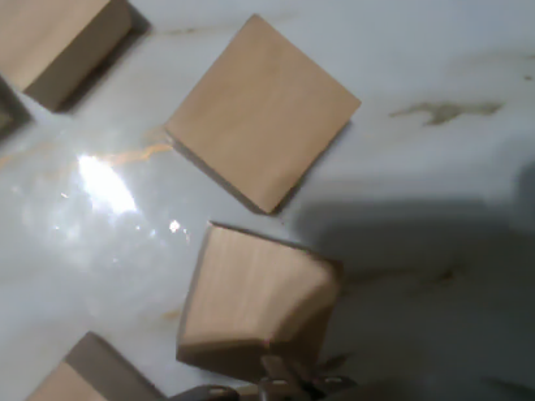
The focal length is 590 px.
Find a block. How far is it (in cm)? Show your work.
Position in the image: (263, 112)
Edge pixels: (212, 175), (308, 58)
Span in the image = sqrt((308 - 212)**2 + (175 - 58)**2) = 151 px
Actual span ~ 6.2 cm
Distance = focal length * actual span / span in the image = 590 * 6.2 / 151 = 24.2 cm
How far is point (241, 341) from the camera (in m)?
0.247
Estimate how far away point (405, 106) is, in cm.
30.0
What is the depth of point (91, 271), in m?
0.307
